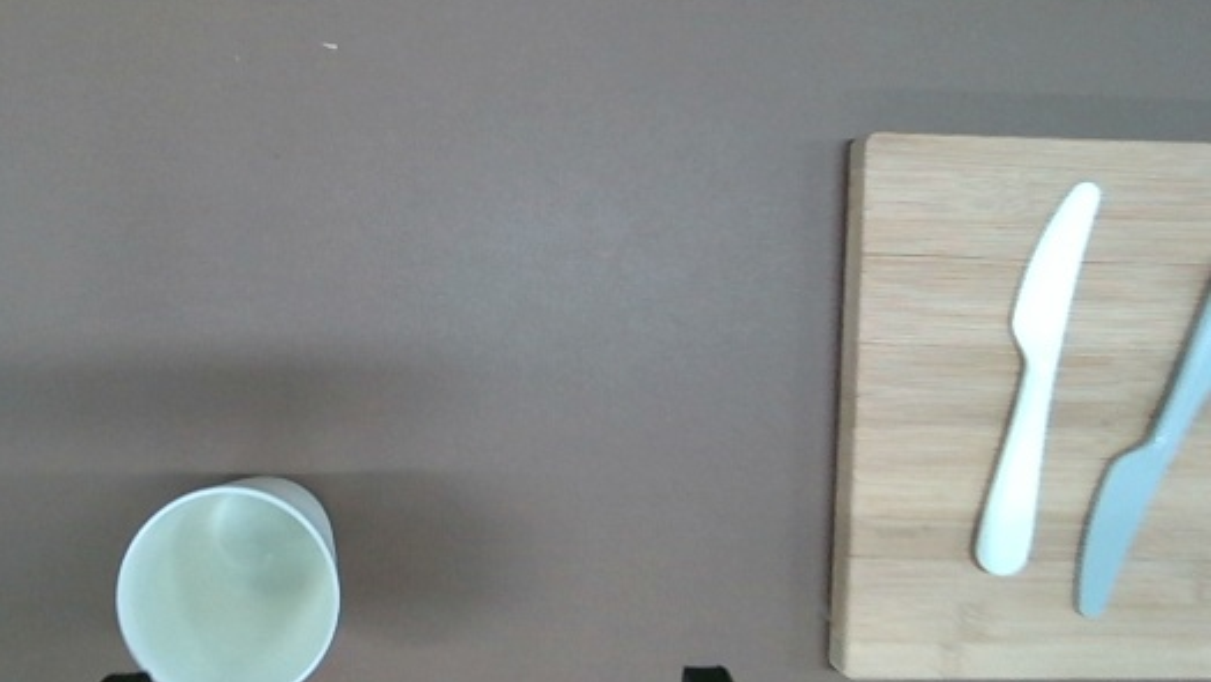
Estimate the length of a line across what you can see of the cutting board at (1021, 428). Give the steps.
Actual size ~ 23.5 cm
Endpoints: (1021, 139), (1021, 676)
Size in the image = 676 - 139 = 537 px
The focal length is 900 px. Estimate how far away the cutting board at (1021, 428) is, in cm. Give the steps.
Distance from the camera = focal length * actual size / size in the image = 900 * 23.5 / 537 = 39.4 cm
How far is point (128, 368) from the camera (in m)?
0.377
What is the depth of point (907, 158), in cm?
37.8
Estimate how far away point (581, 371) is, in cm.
38.8
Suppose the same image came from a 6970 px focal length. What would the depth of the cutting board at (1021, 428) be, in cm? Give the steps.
Distance from the camera = focal length * actual size / size in the image = 6970 * 23.5 / 537 = 305.0 cm
